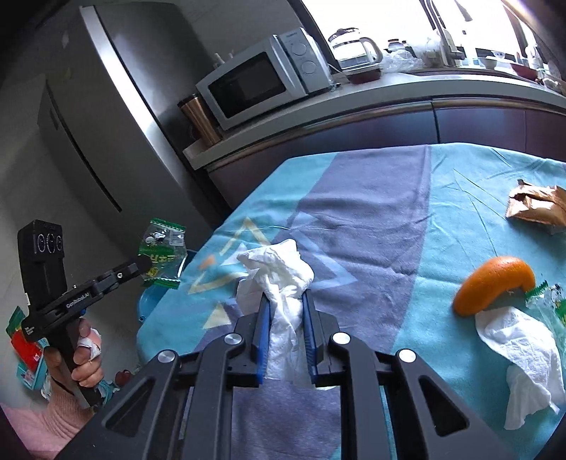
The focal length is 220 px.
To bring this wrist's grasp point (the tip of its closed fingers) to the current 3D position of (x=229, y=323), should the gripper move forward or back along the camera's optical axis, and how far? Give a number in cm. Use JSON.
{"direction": "forward", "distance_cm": 7.1}

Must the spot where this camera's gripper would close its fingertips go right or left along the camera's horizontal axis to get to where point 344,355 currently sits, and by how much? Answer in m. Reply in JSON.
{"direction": "right", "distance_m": 0.020}

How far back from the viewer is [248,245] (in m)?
0.279

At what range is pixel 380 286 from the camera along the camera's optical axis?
158 millimetres

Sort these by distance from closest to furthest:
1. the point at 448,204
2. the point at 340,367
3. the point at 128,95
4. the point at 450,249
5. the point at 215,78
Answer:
the point at 340,367 → the point at 450,249 → the point at 448,204 → the point at 128,95 → the point at 215,78

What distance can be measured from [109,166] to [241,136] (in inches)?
23.17

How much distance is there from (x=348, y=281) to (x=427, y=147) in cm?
24.9

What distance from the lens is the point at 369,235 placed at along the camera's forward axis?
20.1 centimetres

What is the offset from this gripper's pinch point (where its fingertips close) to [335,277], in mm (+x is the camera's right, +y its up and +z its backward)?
(44, 8, -56)

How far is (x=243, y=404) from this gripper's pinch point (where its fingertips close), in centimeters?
9.3

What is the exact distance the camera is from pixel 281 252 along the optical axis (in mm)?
124

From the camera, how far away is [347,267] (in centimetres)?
18.7

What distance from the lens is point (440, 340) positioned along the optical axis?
10.7 centimetres

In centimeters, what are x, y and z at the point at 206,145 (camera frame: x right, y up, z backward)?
(-26.9, 34.6, -66.1)

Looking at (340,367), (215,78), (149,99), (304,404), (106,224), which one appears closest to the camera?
(340,367)

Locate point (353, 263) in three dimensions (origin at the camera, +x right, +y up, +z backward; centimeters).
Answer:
(6.2, -1.7, -18.7)

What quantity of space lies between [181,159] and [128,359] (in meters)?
1.350

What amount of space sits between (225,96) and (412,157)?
70.2 cm

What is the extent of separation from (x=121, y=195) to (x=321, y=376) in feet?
3.353

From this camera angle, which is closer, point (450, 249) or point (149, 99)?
point (450, 249)

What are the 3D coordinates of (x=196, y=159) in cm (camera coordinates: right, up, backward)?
(-29.5, 28.7, -64.3)

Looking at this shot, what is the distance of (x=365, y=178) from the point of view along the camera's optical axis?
0.891 ft

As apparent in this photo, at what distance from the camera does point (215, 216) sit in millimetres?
770

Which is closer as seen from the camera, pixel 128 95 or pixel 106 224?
pixel 128 95

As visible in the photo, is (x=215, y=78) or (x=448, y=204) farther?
(x=215, y=78)

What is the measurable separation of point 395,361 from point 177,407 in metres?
0.079

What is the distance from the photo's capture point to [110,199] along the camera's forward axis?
0.775m
